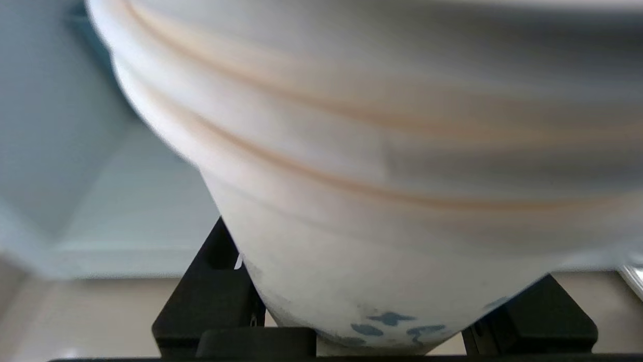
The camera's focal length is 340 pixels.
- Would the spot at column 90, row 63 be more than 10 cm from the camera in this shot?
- Yes
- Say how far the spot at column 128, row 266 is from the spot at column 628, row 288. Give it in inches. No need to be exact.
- 12 in
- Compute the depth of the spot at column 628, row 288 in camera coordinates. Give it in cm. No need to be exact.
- 20 cm
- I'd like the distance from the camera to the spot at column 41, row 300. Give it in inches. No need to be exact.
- 9 in
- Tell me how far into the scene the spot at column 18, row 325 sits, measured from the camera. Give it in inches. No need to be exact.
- 8 in
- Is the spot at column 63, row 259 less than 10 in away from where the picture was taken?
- Yes
